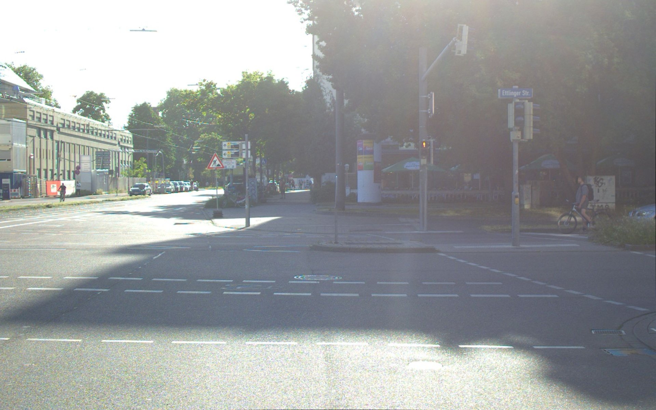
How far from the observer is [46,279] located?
1797cm

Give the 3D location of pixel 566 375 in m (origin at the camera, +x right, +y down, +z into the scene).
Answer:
(2.04, 1.47, 9.92)

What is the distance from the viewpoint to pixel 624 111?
150ft

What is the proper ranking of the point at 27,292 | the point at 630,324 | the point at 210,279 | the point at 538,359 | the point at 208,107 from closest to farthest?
the point at 538,359, the point at 630,324, the point at 27,292, the point at 210,279, the point at 208,107

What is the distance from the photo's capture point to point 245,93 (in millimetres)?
77203

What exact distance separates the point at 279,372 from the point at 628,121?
3587cm

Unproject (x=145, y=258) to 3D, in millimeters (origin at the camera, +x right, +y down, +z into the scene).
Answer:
(-3467, 1101, 22440)

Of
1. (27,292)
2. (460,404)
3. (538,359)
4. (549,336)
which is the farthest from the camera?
(27,292)

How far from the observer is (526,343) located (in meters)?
11.9

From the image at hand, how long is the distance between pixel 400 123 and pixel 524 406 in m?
37.3

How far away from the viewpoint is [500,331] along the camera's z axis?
41.9 ft

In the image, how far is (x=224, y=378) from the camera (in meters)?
9.46

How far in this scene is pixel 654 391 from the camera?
9.17m

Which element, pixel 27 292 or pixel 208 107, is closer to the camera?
pixel 27 292

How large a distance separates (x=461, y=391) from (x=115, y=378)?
2.76 meters

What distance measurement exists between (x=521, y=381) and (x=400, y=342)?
2.46 meters

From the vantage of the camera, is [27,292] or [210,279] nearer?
[27,292]

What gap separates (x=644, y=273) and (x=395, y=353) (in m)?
9.83

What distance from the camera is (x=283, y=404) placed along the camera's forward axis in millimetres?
8404

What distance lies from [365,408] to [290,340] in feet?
11.8

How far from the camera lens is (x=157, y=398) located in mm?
8623

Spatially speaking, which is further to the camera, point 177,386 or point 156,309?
point 156,309

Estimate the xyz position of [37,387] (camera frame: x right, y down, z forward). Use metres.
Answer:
(-2.18, 1.40, 8.86)
